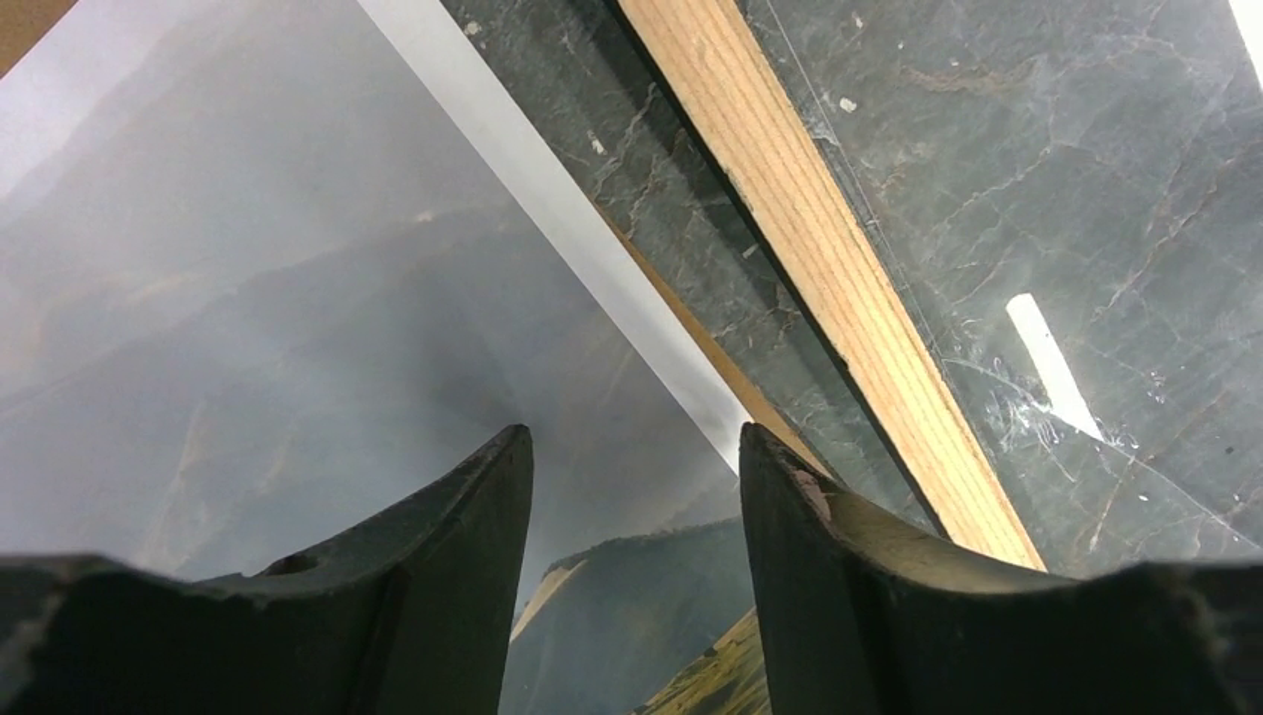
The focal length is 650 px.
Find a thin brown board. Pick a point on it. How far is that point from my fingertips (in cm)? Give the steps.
Where the fingertips would meet: pixel (633, 440), depth ≈ 14.9 cm
Thin brown board: pixel (694, 33), depth ≈ 11.9 cm
Forward = object depth - fingertip depth = 11.9 - 14.9 = -3.0 cm
Right of the fingertips ≈ 1.2 cm
Down from the fingertips ≈ -7.9 cm
Total distance = √(forward² + right² + down²) = √((-3.0)² + 1.2² + (-7.9)²) = 8.5 cm
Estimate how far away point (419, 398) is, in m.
0.15
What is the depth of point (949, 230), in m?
0.15
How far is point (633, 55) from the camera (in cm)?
12.9
